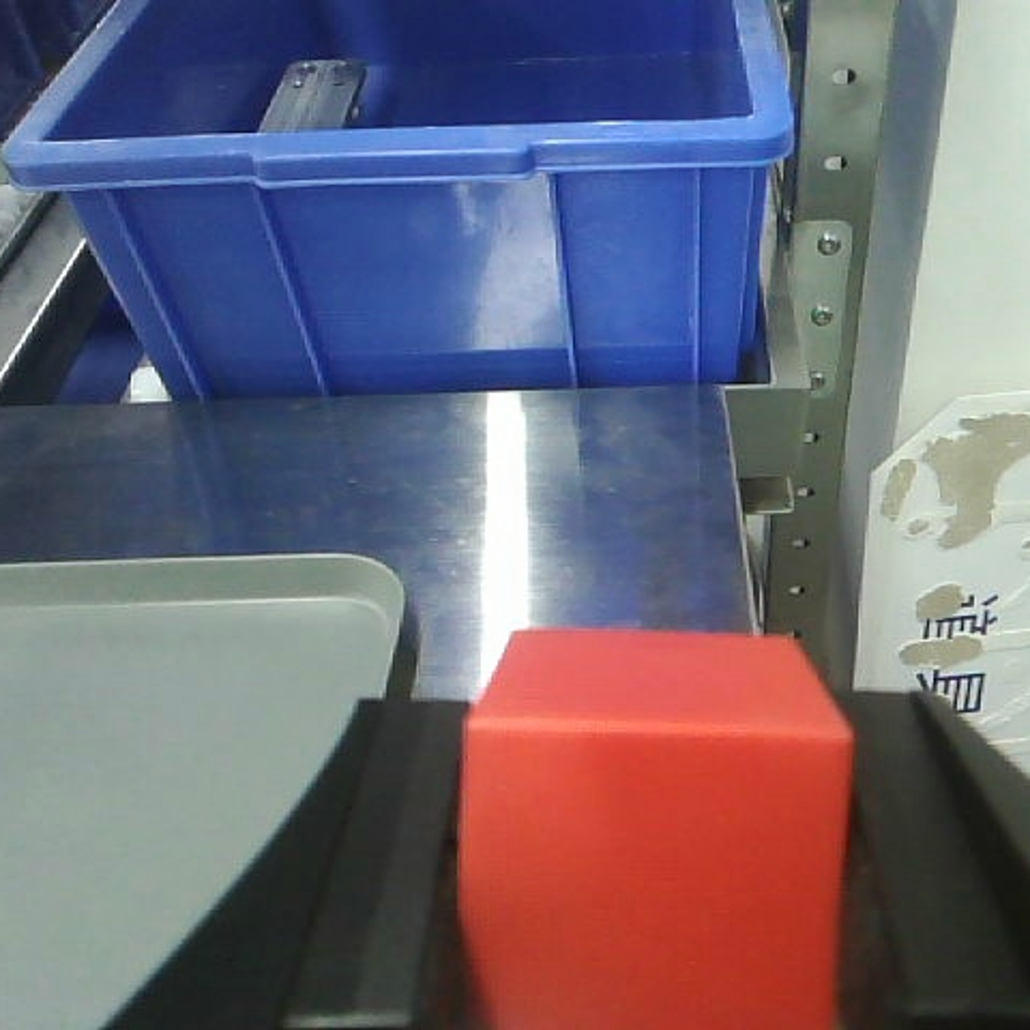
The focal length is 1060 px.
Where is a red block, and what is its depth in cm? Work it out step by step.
Location: (655, 784)
Endpoints: (460, 829), (850, 829)
Size in the image = 850 − 460 = 390 px
True size ≈ 3.2 cm
Distance = focal length × true size / size in the image = 1060 × 3.2 / 390 = 8.7 cm
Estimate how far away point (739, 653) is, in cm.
10.6
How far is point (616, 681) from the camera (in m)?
0.095
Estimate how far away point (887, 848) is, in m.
0.086
